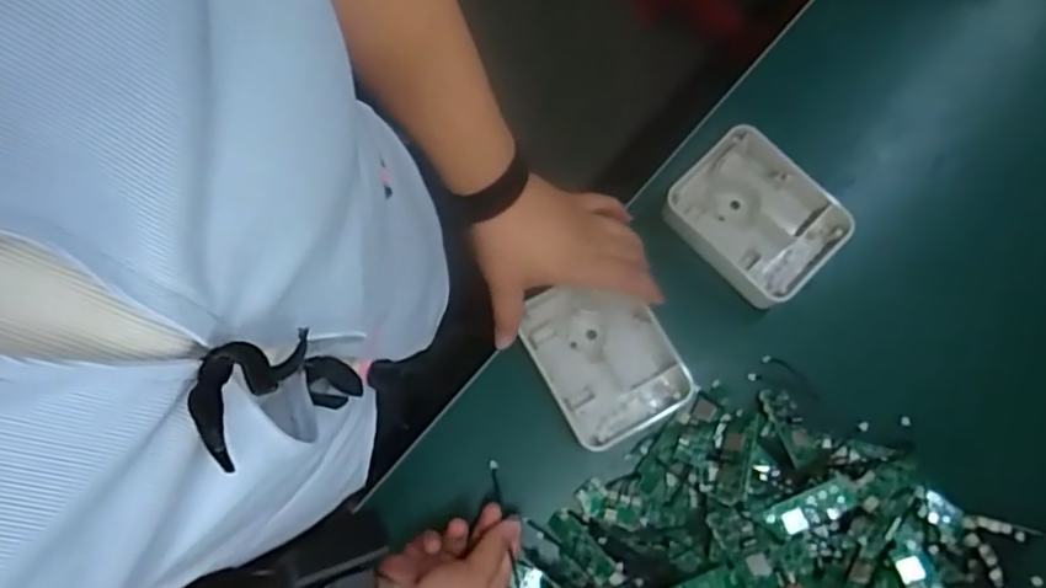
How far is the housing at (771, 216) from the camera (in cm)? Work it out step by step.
Edges: (699, 160), (816, 272)
Real span ≈ 13.4 cm
Span in the image = √((816 - 699)² + (272 - 160)²) = 162 px
Focal length ≈ 730 px
Depth = focal length · real span / span in the image = 730 · 13.4 / 162 = 60.4 cm
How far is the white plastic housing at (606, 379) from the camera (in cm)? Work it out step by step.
Edges: (550, 288), (633, 435)
Real span ≈ 13.3 cm
Span in the image = √((633 - 550)² + (435 - 288)²) = 169 px
Depth = focal length · real span / span in the image = 730 · 13.3 / 169 = 57.4 cm
